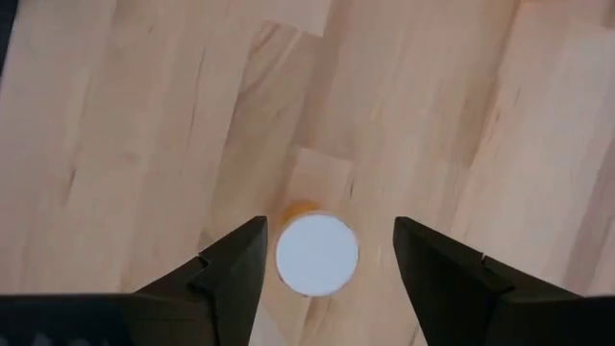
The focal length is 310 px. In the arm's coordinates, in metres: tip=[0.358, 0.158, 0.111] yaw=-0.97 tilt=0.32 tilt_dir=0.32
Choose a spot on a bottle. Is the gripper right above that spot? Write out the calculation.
Bottle: pixel (317, 254)
Spot straight below the gripper: (305, 192)
Error right in the picture ≈ 0.001 m
Error up in the picture ≈ -0.026 m
Picture right, in the arm's axes = (cos(yaw), sin(yaw)) = (cos(-0.97), sin(-0.97)) = (0.565, -0.825)
Picture up, in the arm's axes = (-sin(yaw), cos(yaw)) = (0.825, 0.565)
Move = error right × picture right + error up × picture up = 0.001 × (0.565, -0.825) + (-0.026) × (0.825, 0.565) = (-0.021, -0.016) m
Target = tip + move = (0.358, 0.158) + (-0.021, -0.016) = (0.337, 0.142) m
Length of the move = √((-0.021)² + (-0.016)²) = 0.026 m
Lined up (within 0.02 m)? 0.026 ≥ 0.02, so no
